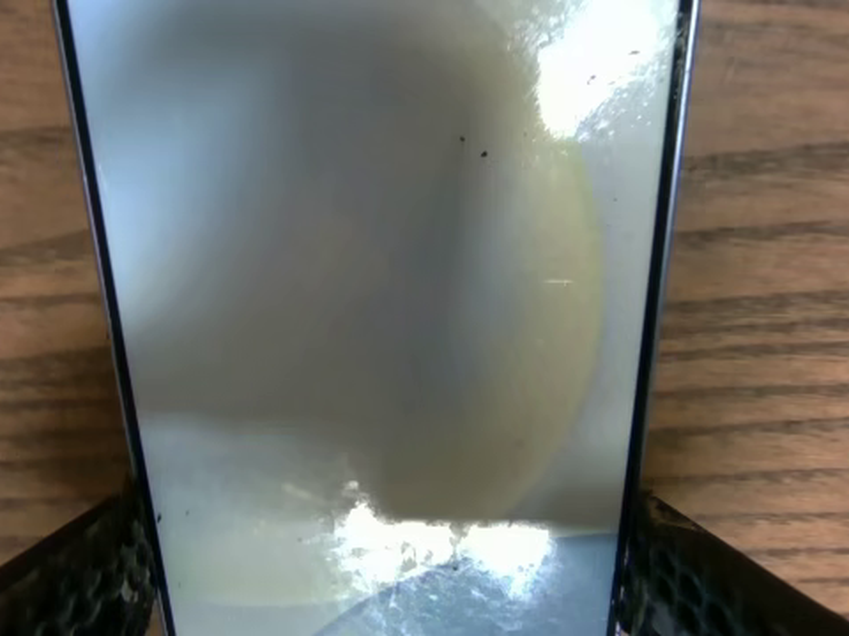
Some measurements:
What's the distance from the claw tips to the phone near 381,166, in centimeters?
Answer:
5.7 centimeters
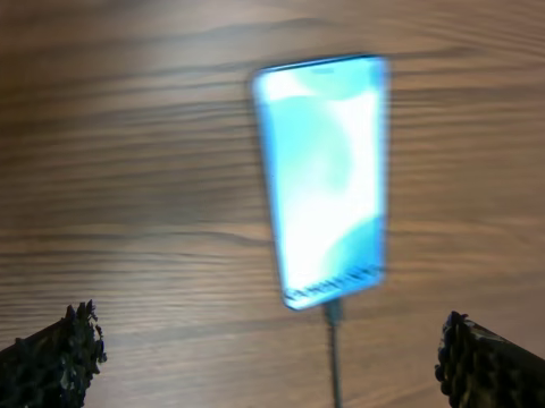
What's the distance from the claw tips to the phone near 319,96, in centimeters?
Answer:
14.4 centimeters
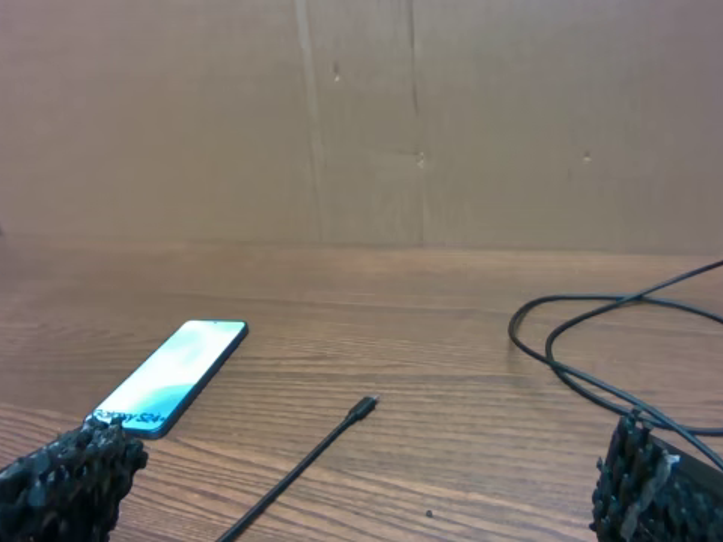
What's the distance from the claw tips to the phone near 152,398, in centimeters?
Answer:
36.8 centimeters
